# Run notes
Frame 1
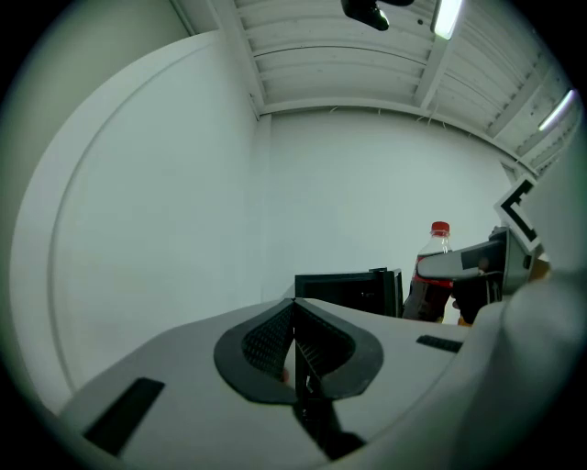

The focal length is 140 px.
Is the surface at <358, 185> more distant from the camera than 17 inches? Yes
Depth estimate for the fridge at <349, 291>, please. ~21.8 inches
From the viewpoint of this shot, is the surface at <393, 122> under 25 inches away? No
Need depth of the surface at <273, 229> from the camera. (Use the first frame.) ~39.2 inches
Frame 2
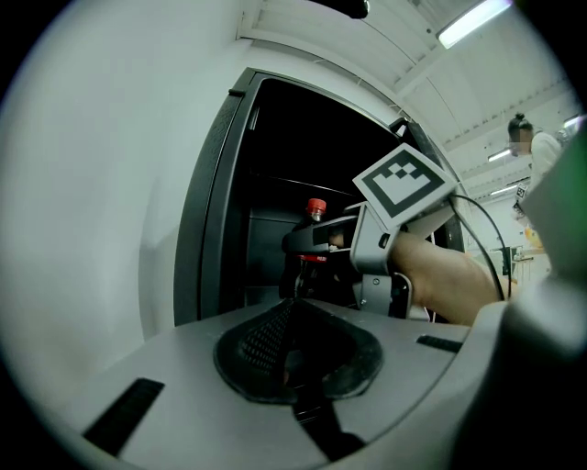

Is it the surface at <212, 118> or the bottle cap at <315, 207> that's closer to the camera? The bottle cap at <315, 207>
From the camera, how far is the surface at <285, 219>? ~16.8 inches
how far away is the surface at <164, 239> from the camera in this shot ~13.2 inches
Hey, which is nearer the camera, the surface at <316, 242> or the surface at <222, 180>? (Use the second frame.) The surface at <222, 180>
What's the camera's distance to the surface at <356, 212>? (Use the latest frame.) ~5.5 inches
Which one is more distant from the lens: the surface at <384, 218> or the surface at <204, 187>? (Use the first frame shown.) The surface at <384, 218>
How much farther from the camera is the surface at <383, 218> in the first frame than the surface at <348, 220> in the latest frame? 29.9 inches
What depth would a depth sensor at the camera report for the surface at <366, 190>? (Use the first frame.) ~38.2 inches
